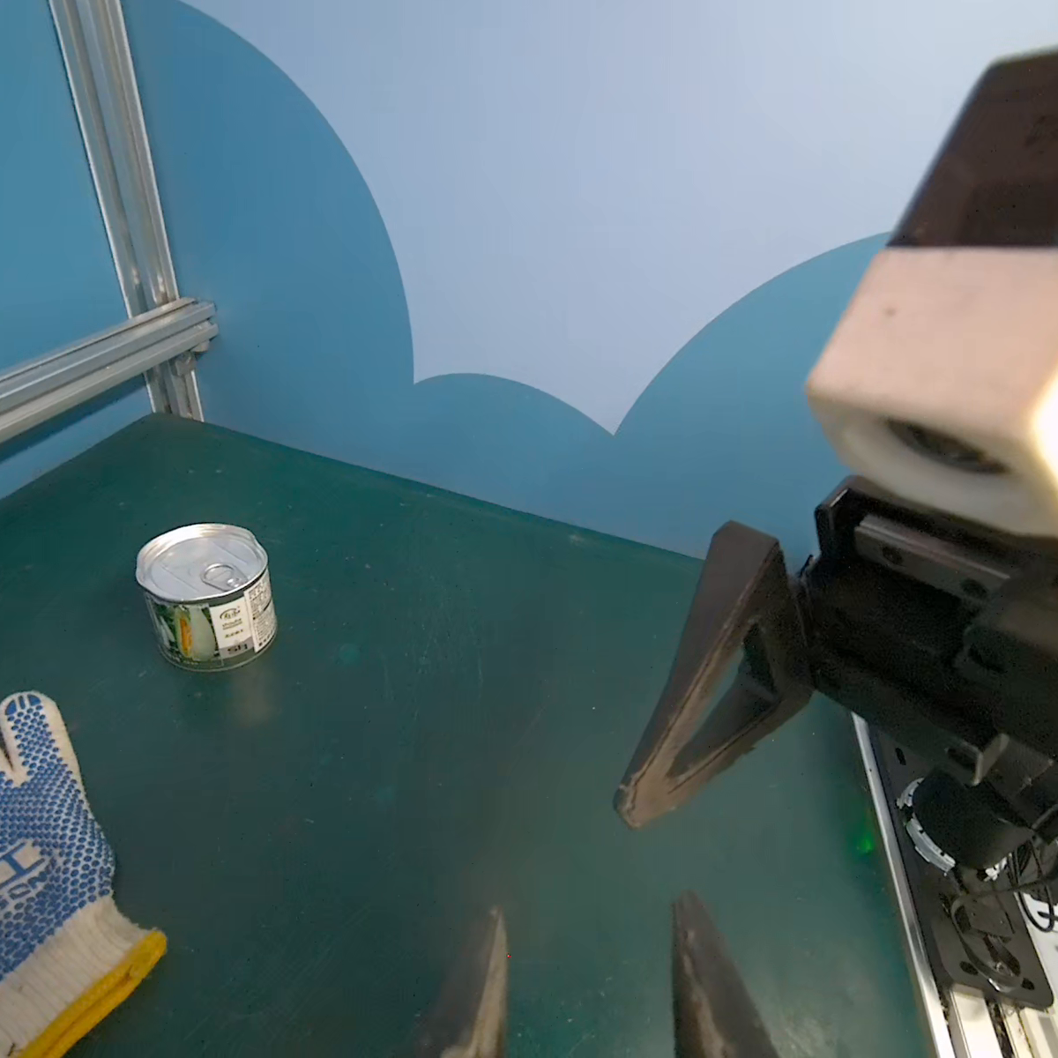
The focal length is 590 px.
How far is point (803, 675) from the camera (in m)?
0.182
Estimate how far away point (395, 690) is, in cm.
41.0
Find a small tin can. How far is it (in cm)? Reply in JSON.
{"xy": [204, 582], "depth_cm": 36.5}
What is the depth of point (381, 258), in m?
0.529
